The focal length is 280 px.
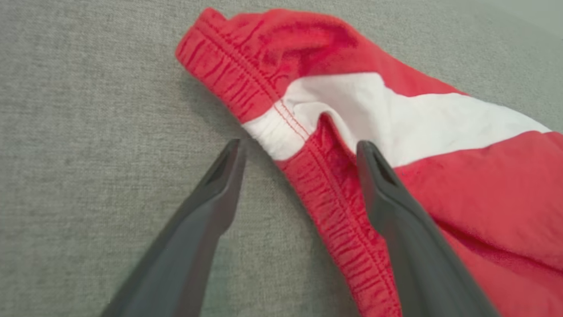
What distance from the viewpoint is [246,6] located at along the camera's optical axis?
0.15 m

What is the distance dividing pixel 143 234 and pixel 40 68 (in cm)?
7.6

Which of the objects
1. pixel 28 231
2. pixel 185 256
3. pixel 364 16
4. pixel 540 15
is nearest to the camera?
pixel 185 256

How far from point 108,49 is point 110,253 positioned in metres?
0.08

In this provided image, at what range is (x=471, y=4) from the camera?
29.2cm

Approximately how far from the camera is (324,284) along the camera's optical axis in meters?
0.12

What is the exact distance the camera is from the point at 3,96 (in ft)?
0.33

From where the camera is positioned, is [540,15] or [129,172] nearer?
[129,172]

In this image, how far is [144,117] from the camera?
0.12m

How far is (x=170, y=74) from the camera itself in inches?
4.89

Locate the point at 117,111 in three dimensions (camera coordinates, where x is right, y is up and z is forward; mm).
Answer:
(-66, 19, 112)

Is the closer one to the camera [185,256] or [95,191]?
[185,256]

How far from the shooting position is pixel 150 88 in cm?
11.9

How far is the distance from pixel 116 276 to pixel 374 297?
95 millimetres

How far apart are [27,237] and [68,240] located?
0.01 m

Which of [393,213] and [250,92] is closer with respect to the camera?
[393,213]

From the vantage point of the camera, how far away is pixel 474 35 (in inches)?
10.11

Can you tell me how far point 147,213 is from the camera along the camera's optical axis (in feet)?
0.35

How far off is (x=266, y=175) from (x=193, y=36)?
0.211 feet

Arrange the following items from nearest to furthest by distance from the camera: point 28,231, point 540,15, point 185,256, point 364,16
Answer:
point 185,256, point 28,231, point 364,16, point 540,15

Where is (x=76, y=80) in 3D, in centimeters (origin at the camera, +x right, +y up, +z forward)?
(-8.2, 3.1, 11.0)

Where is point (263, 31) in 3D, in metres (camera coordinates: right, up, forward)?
(-0.006, 0.046, 0.098)

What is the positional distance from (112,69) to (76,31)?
23 mm
